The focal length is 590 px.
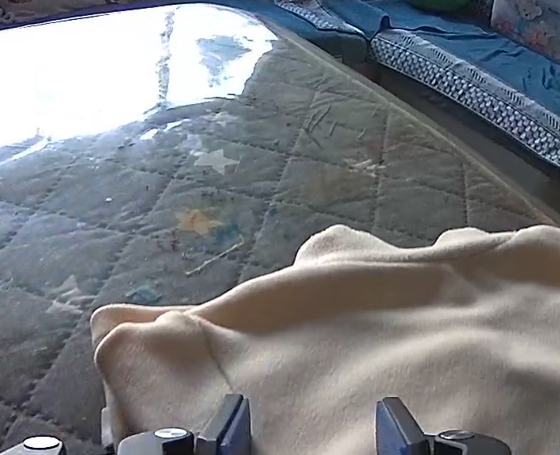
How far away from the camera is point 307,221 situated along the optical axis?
29.1 centimetres

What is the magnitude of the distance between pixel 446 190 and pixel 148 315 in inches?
8.01

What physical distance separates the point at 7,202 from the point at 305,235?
15.1 centimetres

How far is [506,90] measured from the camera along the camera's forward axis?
138.4 centimetres

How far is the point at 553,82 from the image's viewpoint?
1.491m

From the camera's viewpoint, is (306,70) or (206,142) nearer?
(206,142)

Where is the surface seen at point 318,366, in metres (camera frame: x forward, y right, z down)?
(0.196, 0.013, 0.047)

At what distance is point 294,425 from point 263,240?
0.116m

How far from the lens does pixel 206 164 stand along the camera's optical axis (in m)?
0.323

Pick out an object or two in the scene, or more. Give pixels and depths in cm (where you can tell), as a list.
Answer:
- clear storage box (557, 17)
- cream fleece garment (428, 343): 20.5 cm
- blue corner sofa (508, 74): 148.5 cm

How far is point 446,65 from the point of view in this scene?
147.8 cm

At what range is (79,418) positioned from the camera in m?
0.185

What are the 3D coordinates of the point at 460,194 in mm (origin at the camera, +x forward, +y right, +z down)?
(337, 106, -20)

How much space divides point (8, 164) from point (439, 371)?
0.246m

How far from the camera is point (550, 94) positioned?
1.417 metres

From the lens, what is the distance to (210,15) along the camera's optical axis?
0.542 m

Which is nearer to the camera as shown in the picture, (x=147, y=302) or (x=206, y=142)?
(x=147, y=302)

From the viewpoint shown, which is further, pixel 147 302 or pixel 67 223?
pixel 67 223
